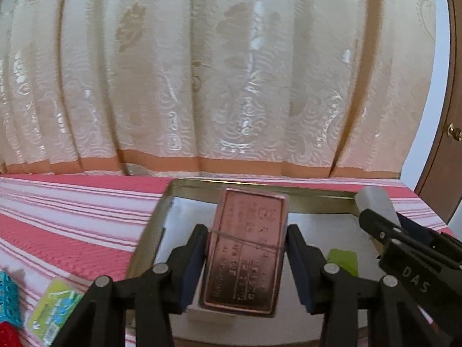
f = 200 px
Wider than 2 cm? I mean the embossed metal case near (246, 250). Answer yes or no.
yes
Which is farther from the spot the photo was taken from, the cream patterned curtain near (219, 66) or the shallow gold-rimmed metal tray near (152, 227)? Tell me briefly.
The cream patterned curtain, it's more distant.
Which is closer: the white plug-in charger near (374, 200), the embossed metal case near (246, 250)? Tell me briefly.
Going with the embossed metal case.
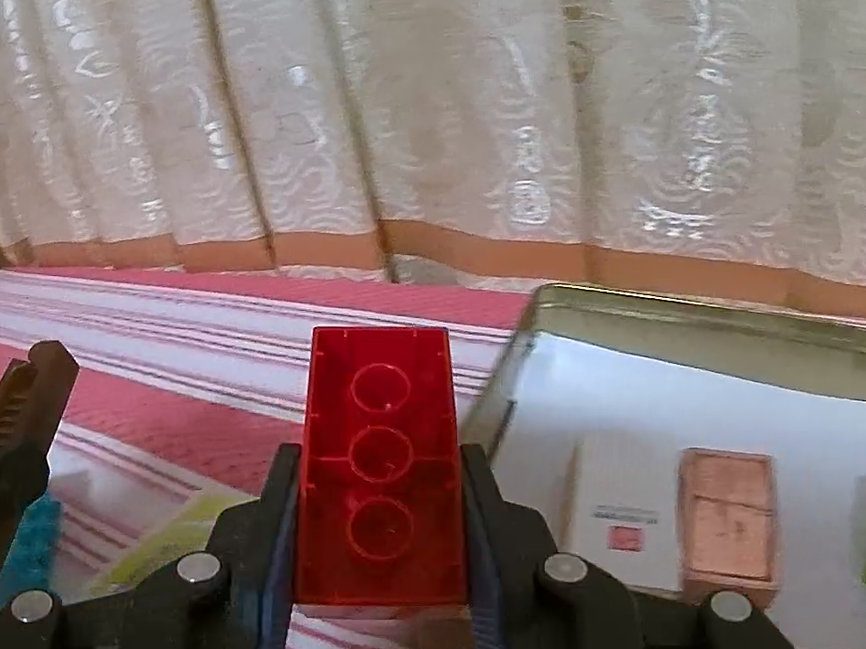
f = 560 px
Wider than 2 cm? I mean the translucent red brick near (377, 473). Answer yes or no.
yes
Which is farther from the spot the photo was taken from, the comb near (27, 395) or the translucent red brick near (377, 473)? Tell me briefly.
The comb, it's more distant.
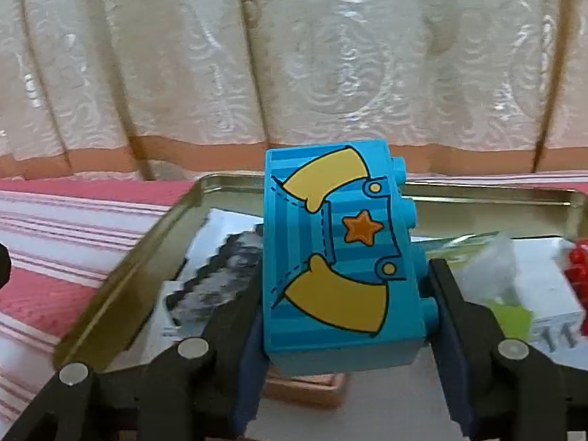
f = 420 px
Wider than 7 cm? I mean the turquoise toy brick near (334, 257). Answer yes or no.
no
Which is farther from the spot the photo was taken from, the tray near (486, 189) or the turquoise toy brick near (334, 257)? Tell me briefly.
The tray, it's more distant.
